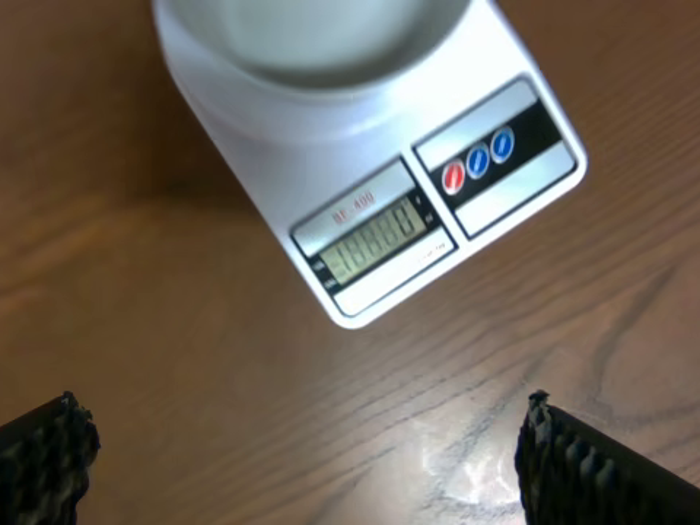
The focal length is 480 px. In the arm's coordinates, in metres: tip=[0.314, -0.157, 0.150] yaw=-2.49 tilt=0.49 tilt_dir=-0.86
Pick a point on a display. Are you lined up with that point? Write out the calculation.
Display: pixel (398, 225)
Where the gripper would land: (317, 335)
Error right in the picture ≈ 0.040 m
Error up in the picture ≈ 0.057 m
Picture right, in the arm's axes = (cos(yaw), sin(yaw)) = (cos(-2.49), sin(-2.49)) = (-0.795, -0.606)
Picture up, in the arm's axes = (-sin(yaw), cos(yaw)) = (0.606, -0.795)
Move = error right * picture right + error up * picture up = 0.040 * (-0.795, -0.606) + 0.057 * (0.606, -0.795) = (0.003, -0.070) m
Goal = tip + move = (0.314, -0.157) + (0.003, -0.070) = (0.317, -0.227) m
Distance to move = sqrt(0.003^2 + (-0.070)^2) = 0.070 m
Lined up (within 0.02 m)? 0.070 >= 0.02, so no
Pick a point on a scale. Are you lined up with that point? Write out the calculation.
Scale: pixel (395, 165)
Where the gripper would land: (317, 335)
Error right in the picture ≈ 0.038 m
Error up in the picture ≈ 0.086 m
Picture right, in the arm's axes = (cos(yaw), sin(yaw)) = (cos(-2.49), sin(-2.49)) = (-0.795, -0.606)
Picture up, in the arm's axes = (-sin(yaw), cos(yaw)) = (0.606, -0.795)
Move = error right * picture right + error up * picture up = 0.038 * (-0.795, -0.606) + 0.086 * (0.606, -0.795) = (0.022, -0.091) m
Goal = tip + move = (0.314, -0.157) + (0.022, -0.091) = (0.336, -0.248) m
Distance to move = sqrt(0.022^2 + (-0.091)^2) = 0.094 m
Lined up (within 0.02 m)? 0.094 >= 0.02, so no
